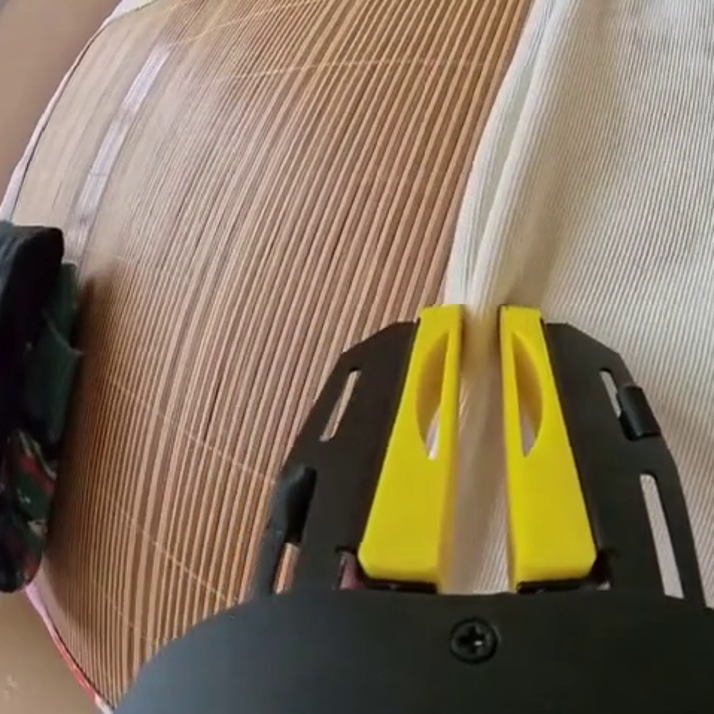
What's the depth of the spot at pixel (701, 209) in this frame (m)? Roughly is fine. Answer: 0.12
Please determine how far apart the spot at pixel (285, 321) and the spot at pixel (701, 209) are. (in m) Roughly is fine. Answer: 0.22
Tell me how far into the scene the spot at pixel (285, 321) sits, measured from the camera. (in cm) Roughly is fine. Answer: 25
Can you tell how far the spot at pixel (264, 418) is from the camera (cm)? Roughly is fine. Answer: 24
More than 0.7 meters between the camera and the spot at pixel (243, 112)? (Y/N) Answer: N
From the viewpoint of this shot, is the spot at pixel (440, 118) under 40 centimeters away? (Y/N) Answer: Y
